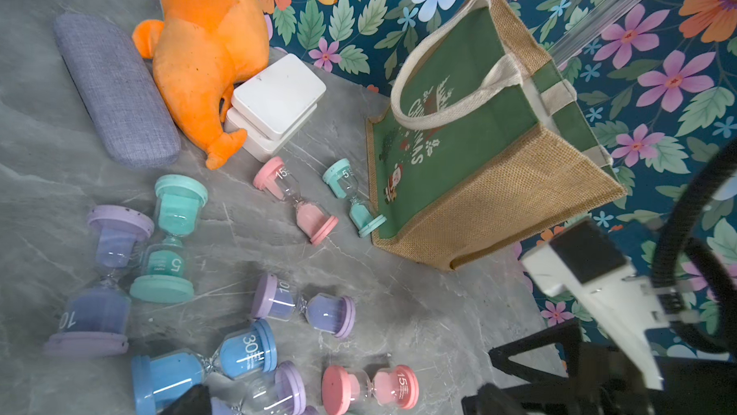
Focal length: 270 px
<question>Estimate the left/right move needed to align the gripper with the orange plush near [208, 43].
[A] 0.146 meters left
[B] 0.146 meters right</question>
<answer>[A] 0.146 meters left</answer>
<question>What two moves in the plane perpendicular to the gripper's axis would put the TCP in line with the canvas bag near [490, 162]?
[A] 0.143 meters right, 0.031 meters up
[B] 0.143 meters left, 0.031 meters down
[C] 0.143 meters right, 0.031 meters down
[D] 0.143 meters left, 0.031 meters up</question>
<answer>[A] 0.143 meters right, 0.031 meters up</answer>
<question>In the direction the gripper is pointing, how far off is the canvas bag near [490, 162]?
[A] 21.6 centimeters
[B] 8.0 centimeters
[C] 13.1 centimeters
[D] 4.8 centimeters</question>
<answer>[A] 21.6 centimeters</answer>
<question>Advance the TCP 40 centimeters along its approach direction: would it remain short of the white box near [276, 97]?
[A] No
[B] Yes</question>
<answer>[A] No</answer>
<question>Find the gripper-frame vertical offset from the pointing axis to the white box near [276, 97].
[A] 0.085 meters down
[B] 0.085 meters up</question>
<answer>[B] 0.085 meters up</answer>
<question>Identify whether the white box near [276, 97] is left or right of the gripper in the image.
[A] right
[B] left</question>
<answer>[B] left</answer>
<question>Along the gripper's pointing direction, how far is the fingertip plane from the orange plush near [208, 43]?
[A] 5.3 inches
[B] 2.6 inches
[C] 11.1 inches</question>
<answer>[C] 11.1 inches</answer>
